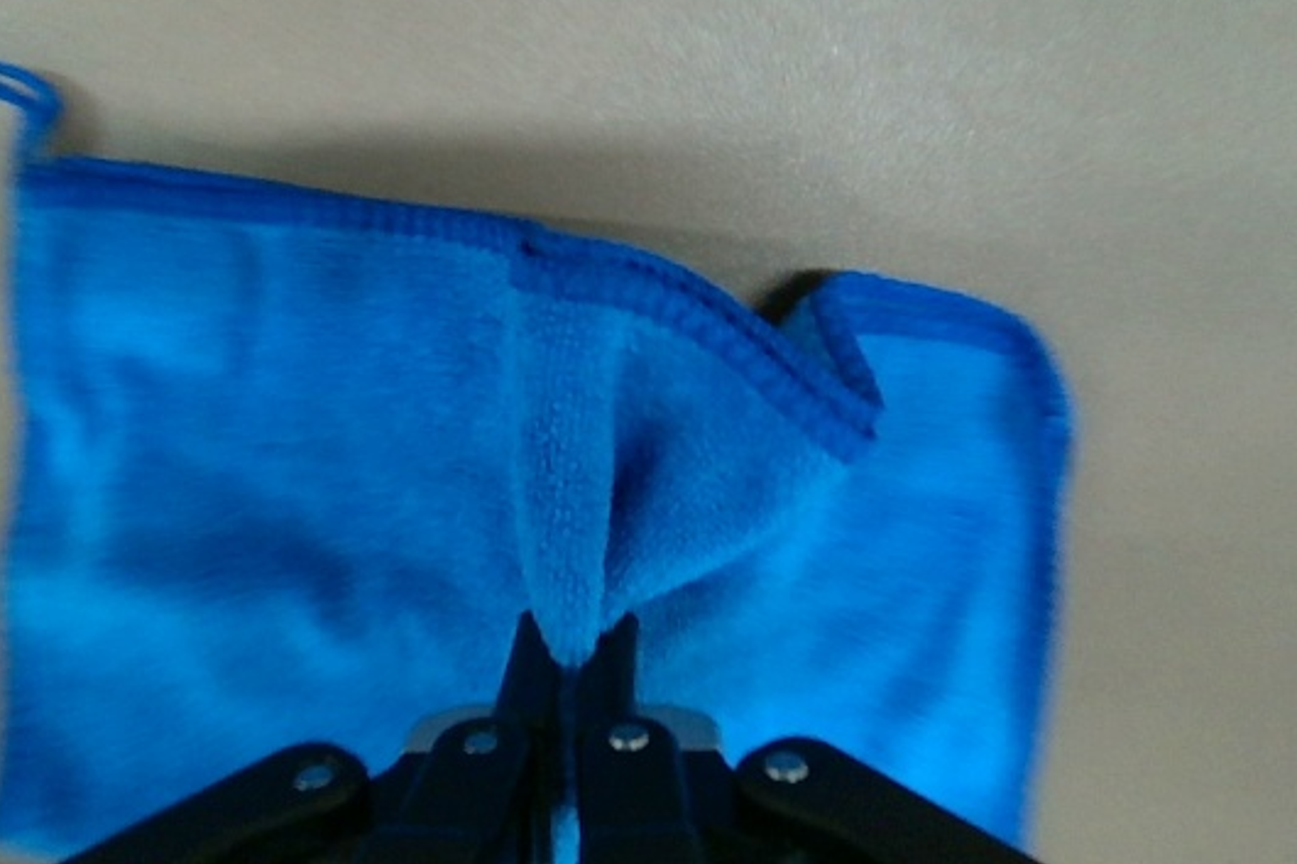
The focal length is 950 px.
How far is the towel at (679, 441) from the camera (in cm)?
18.2
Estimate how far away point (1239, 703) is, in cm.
19.6
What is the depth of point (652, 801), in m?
0.10
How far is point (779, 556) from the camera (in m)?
0.17
